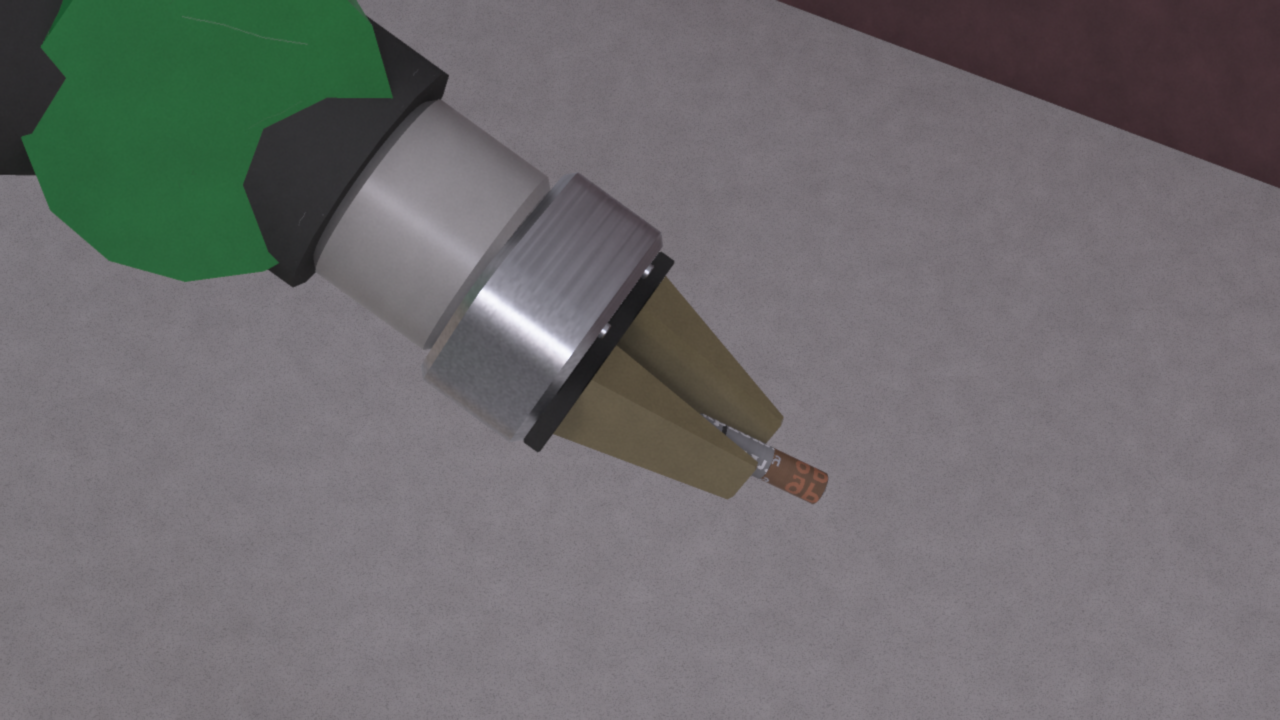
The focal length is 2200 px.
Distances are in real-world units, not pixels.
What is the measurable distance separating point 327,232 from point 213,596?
1387mm

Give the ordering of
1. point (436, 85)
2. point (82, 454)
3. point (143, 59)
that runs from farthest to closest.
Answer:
point (82, 454) → point (436, 85) → point (143, 59)

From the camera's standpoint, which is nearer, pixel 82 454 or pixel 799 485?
pixel 799 485

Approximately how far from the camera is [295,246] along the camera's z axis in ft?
2.08

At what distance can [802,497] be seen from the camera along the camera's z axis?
66.5 cm

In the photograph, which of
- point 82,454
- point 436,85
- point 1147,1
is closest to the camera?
point 436,85

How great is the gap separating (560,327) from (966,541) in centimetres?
150.8

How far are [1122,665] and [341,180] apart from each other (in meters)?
1.44

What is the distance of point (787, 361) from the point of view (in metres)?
2.37

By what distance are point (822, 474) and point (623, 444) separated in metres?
0.06

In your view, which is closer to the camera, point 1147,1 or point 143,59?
point 143,59

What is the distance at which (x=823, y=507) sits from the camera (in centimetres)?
212.5

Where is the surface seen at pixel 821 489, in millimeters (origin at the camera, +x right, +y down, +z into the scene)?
(55, 39, 663)

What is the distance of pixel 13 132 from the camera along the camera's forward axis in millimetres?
597

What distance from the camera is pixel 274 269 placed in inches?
25.72

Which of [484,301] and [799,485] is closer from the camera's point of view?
[484,301]

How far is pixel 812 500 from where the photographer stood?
26.19 inches

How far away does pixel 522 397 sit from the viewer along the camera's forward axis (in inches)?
24.93

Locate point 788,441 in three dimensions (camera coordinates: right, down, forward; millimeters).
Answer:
(150, 82, 2226)

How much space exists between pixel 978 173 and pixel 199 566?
1216mm

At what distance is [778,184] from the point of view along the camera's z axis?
2.74m

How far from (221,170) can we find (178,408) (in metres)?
1.66

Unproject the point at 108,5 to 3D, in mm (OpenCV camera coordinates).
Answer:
(-142, -95, 590)
